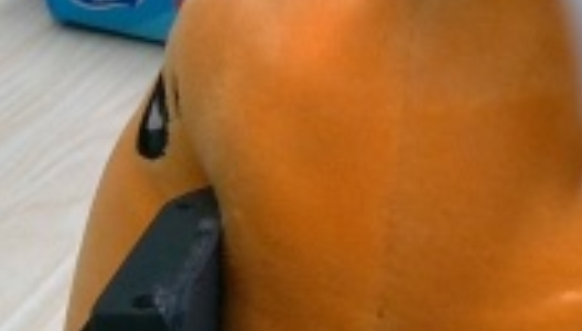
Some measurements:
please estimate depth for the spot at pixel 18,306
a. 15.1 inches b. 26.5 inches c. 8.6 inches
c
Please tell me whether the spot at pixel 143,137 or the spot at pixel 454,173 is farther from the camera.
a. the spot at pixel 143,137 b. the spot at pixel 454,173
a
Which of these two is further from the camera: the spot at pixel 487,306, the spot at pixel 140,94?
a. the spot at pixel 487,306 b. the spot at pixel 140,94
b
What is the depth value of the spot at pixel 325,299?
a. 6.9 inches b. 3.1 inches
b
